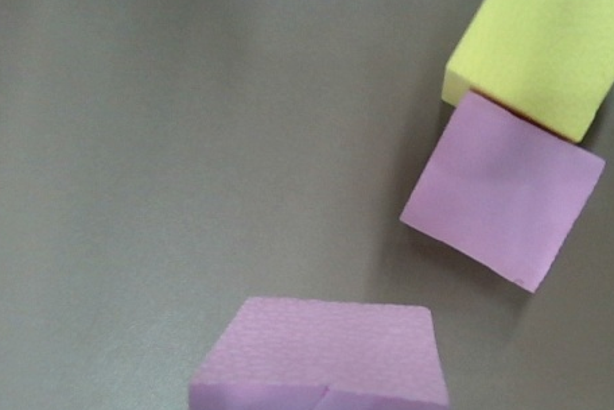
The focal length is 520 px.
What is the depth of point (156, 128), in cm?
26.9
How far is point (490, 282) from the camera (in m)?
0.278
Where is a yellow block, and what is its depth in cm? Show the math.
Pixel: (559, 24)
Opposite edges: (481, 6), (613, 82)
Apparent size = sqrt((613 - 481)^2 + (82 - 6)^2) = 152 px
Real size ≈ 6.0 cm
Distance from the camera = focal length * real size / apparent size = 520 * 6.0 / 152 = 20.5 cm
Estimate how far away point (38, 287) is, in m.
0.284
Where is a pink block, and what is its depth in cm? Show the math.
Pixel: (502, 190)
Opposite edges: (433, 152), (570, 227)
Apparent size = sqrt((570 - 433)^2 + (227 - 152)^2) = 156 px
Real size ≈ 6.3 cm
Distance from the camera = focal length * real size / apparent size = 520 * 6.3 / 156 = 21.0 cm
